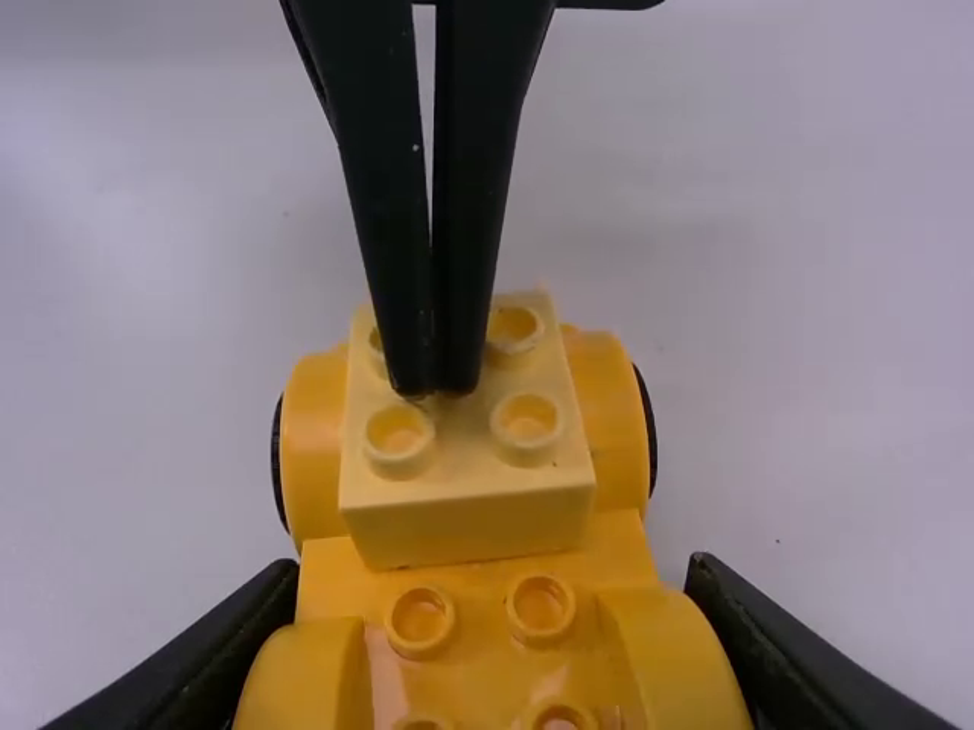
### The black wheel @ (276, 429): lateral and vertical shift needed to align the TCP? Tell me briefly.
Needs 1.3 inches to the left and 1.0 inches up to point at the black wheel @ (276, 429).

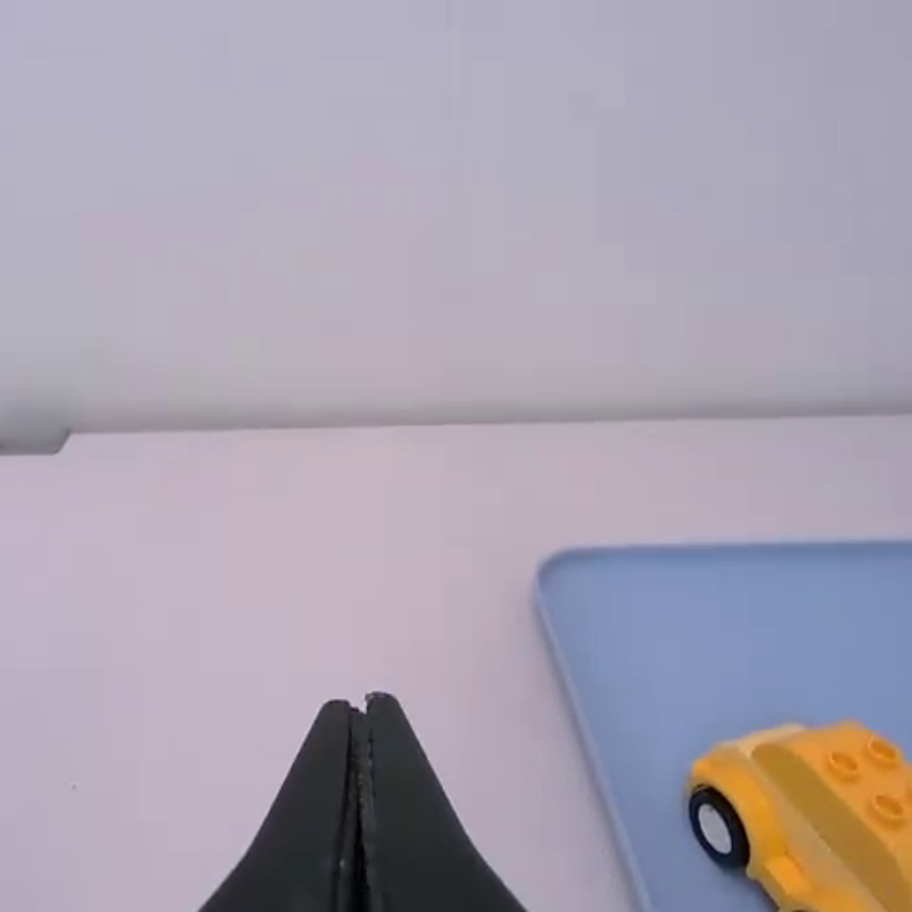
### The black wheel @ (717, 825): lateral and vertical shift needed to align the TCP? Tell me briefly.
Needs 5.3 inches to the right and 6.7 inches down to point at the black wheel @ (717, 825).

